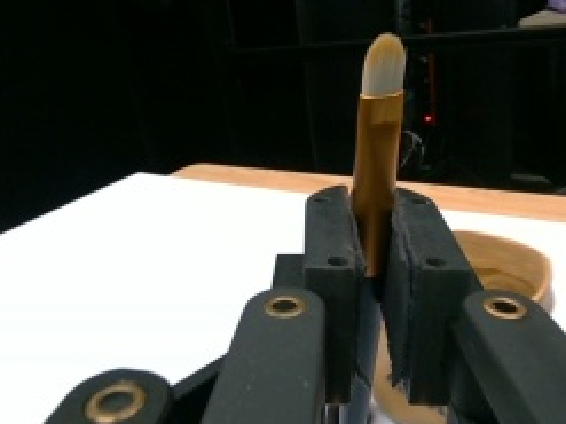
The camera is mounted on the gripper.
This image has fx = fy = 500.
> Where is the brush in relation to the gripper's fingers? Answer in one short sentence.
The brush is between the two gripper fingers.
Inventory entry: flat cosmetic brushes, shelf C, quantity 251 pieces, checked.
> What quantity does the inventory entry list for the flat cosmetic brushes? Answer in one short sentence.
The entry lists 251 pieces.
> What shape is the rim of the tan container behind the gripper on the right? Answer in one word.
Round
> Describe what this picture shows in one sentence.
A black gripper holds a brush upright in front of a tan container on a white-topped table, with a dark background behind.
> Which of these two is further from the camera: the point at x=486, y=90, the small brush located at x=376, y=152?
The point at x=486, y=90
> does the point at x=257, y=335 sit further than 1 inch away from the lens
(Y/N)
Y
